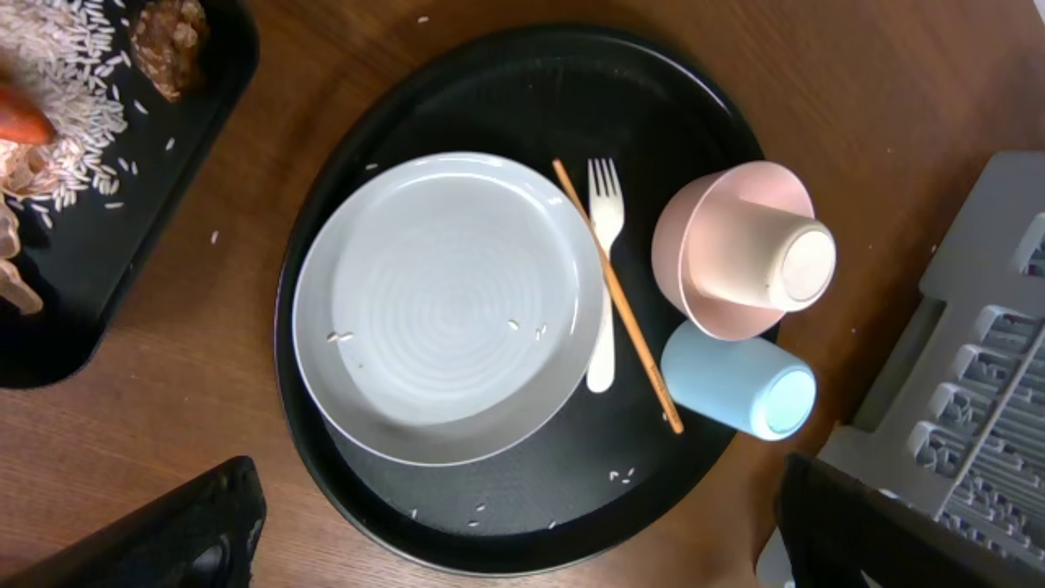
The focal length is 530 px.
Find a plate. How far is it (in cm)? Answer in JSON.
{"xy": [448, 296], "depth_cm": 32.2}
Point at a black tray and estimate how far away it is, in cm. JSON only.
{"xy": [572, 92], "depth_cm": 32.4}
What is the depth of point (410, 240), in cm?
30.5
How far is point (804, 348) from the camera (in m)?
0.475
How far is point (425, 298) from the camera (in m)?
0.316
